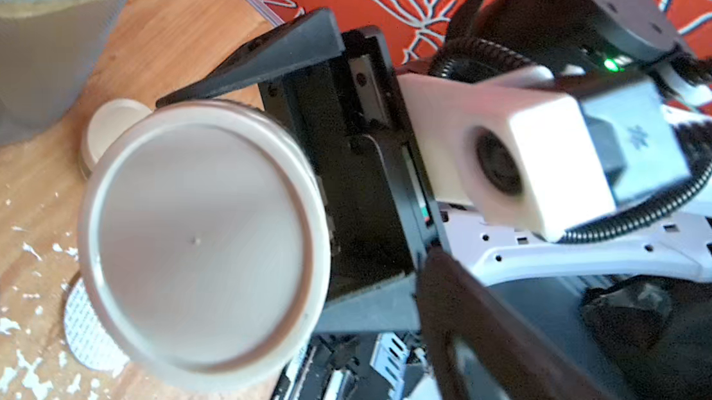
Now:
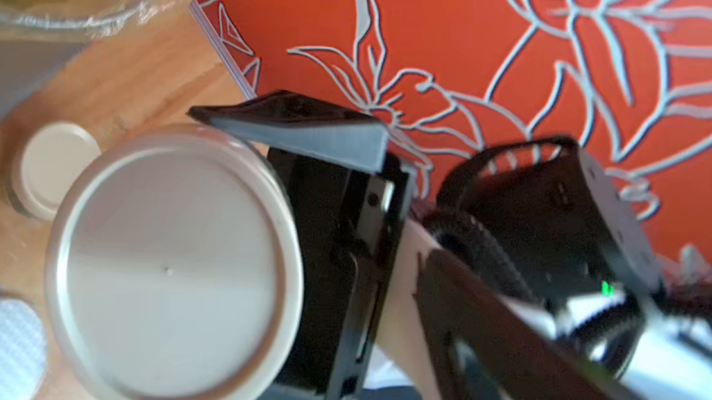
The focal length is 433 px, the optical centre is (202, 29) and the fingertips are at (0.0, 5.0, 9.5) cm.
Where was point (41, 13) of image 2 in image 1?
out of view
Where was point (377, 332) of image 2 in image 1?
[432, 186]
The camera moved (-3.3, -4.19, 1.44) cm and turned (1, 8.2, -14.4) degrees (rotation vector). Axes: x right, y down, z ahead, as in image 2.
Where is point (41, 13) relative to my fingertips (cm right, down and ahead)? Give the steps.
Same point in image 1: out of view, so can't triangulate
Depth ≈ 23.2 cm
Right of the camera = (x − centre x) × depth ÷ focal length = (41 − 202) × 23.2 ÷ 433 = -8.6 cm
Down from the camera = (y − centre y) × depth ÷ focal length = (13 − 29) × 23.2 ÷ 433 = -0.9 cm
Offset = (right, down, depth) − fingertips = (-8.6, -0.9, 23.2) − (0.0, 5.0, 9.5) = (-8.6, -5.9, 13.7) cm
Between the fingers? no
